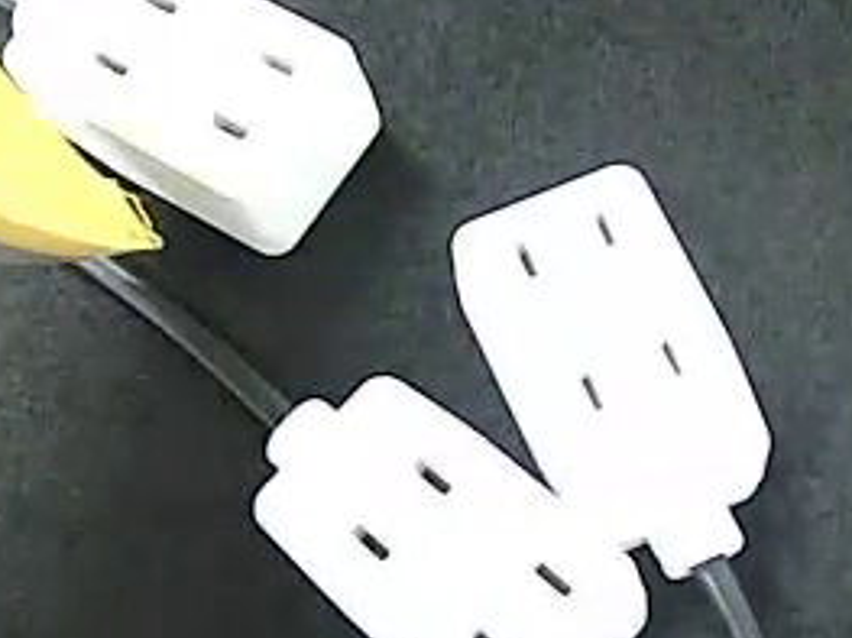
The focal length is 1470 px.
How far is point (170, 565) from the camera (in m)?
0.209
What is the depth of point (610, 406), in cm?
19.4
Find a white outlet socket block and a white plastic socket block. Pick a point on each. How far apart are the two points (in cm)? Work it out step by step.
White outlet socket block: at (468, 568), depth: about 18.7 cm
White plastic socket block: at (221, 98), depth: about 20.6 cm
Difference across the image: about 7.4 cm
Depth difference = 20.6 - 18.7 = 1.9 cm
Total distance = sqrt(difference across the image^2 + depth difference^2) = sqrt(7.4^2 + 1.9^2) = 7.6 cm
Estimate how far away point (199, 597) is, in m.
0.208
